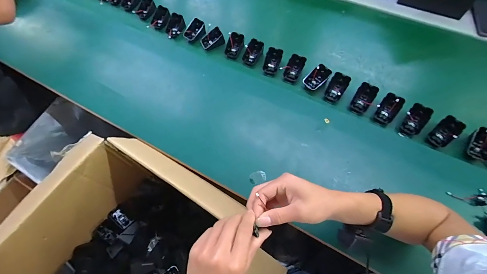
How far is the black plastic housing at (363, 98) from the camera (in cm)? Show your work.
Edges: (371, 85), (355, 113)
Physical span ≈ 8.1 cm
Span in pixels = √((371 - 355)² + (113 - 85)²) = 32 px
Focal length ≈ 240 px
Distance from the camera = focal length · physical span / span in pixels = 240 · 8.1 / 32 = 60.8 cm
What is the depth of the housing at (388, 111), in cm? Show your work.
Edges: (397, 96), (377, 123)
Physical span ≈ 8.2 cm
Span in pixels = √((397 - 377)² + (123 - 96)²) = 34 px
Distance from the camera = focal length · physical span / span in pixels = 240 · 8.2 / 34 = 57.9 cm
